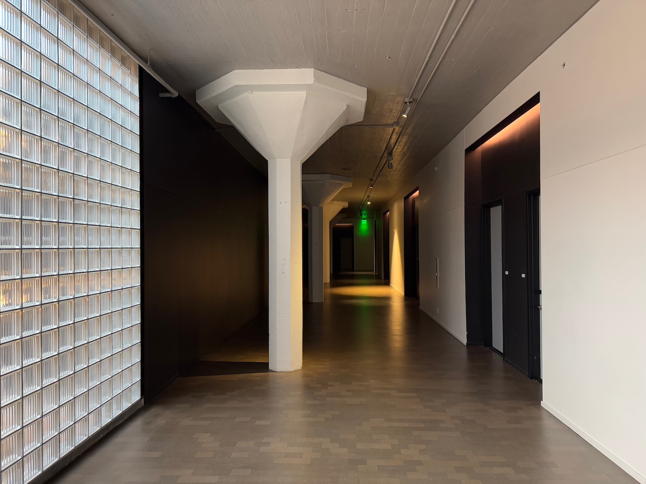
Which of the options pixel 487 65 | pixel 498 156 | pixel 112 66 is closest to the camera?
pixel 112 66

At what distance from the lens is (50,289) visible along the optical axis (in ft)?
10.2

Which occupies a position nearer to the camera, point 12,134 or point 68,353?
point 12,134

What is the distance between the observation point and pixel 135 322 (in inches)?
172

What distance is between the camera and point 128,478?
3102mm

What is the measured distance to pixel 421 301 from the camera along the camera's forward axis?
11641 millimetres

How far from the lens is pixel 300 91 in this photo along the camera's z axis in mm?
4988

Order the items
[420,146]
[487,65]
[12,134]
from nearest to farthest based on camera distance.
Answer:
1. [12,134]
2. [487,65]
3. [420,146]

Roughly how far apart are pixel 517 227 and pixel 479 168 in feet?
6.18

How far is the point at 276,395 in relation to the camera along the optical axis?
4840 mm

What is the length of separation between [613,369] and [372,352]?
152 inches

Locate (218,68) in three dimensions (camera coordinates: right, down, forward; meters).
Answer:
(-1.16, -1.92, 4.82)

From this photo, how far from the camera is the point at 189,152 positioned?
5.79 meters

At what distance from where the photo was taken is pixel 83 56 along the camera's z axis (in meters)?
3.50

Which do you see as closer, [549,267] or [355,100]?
[549,267]

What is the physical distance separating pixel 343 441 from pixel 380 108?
4.45 metres

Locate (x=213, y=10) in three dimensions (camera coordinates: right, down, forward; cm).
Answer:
(-91, -194, 363)

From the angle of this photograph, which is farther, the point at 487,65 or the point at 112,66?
the point at 487,65

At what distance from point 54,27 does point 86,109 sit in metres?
0.61

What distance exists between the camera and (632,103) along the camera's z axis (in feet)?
10.3

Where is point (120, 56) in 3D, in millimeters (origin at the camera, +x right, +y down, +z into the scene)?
(-1907, -1751, 4098)

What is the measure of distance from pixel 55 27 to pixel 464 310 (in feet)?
22.2

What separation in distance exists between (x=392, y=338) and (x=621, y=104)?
5.55 m
